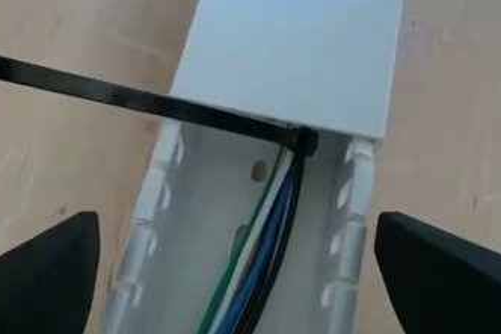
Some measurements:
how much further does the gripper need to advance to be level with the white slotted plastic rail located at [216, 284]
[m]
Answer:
Approximately 0.038 m
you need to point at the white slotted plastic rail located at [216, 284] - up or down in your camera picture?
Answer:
Down
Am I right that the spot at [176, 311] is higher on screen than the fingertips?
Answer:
No
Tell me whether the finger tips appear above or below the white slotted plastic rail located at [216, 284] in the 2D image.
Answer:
Above
